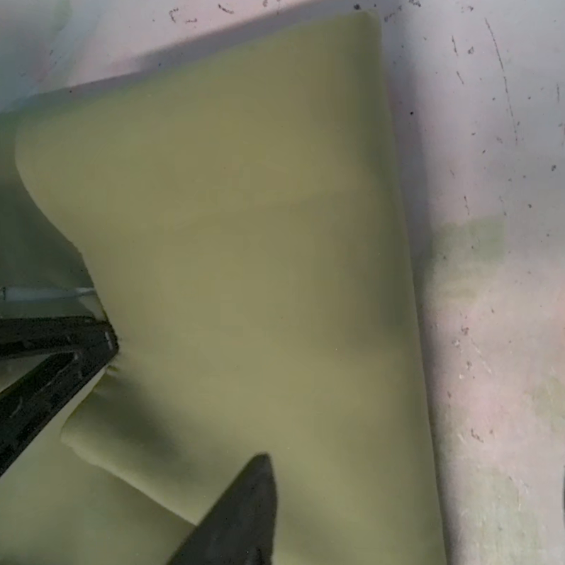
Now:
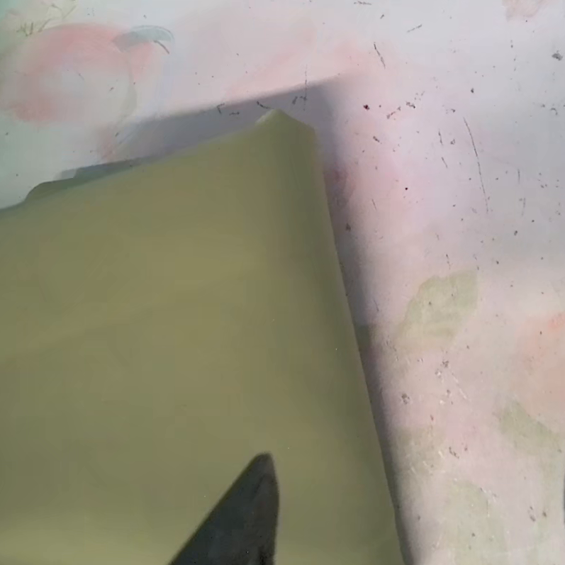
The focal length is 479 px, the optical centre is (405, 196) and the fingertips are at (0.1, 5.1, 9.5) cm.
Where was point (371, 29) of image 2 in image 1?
out of view
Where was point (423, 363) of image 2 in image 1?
[437, 330]
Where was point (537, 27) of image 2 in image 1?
out of view
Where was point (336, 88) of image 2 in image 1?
out of view
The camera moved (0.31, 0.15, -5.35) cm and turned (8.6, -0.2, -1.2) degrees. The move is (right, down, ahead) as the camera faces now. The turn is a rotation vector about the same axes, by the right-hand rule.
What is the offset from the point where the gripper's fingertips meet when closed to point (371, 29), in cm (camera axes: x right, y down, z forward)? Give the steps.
In image 1: out of view, so can't triangulate
Depth by eye: about 29.2 cm
Right of the camera: about -2.1 cm
Down from the camera: about -9.5 cm
Offset = (right, down, depth) - fingertips = (-2.1, -9.5, 29.2) - (0.1, 5.1, 9.5) = (-2.2, -14.6, 19.7) cm
Between the fingers? no
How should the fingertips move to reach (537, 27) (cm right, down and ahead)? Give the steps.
In image 1: out of view, so can't triangulate
Depth by eye: about 26.2 cm
Right of the camera: about 7.2 cm
Down from the camera: about -8.6 cm
Offset = (right, down, depth) - fingertips = (7.2, -8.6, 26.2) - (0.1, 5.1, 9.5) = (7.1, -13.7, 16.7) cm
Between the fingers? no
